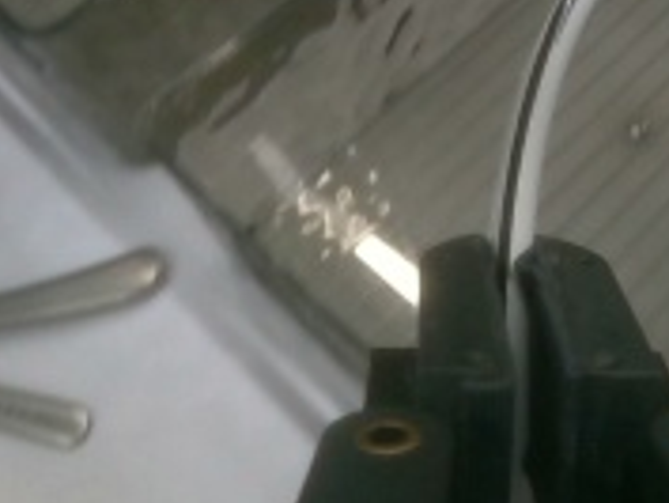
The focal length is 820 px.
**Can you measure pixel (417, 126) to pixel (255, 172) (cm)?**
It comes to 6.0 cm.

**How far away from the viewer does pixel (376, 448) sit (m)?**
It's roughly 0.069 m from the lens.

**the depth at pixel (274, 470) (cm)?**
I'd estimate 25.2 cm.

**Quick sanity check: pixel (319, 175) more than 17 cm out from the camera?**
yes

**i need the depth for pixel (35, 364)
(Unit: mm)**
I'd estimate 283 mm.

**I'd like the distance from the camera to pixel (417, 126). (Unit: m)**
Looks like 0.293 m.

